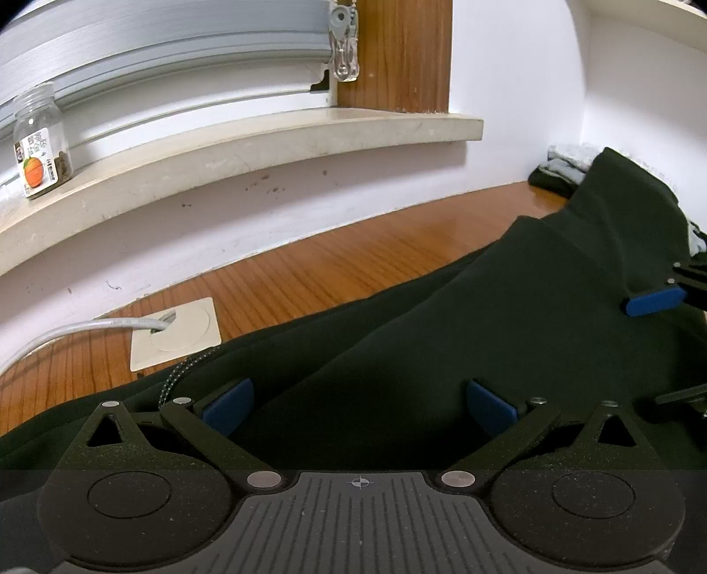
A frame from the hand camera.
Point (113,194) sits 154 millimetres from the camera.
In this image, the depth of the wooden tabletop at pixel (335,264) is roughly 282 millimetres.
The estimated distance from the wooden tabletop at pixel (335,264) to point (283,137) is 116 millimetres.
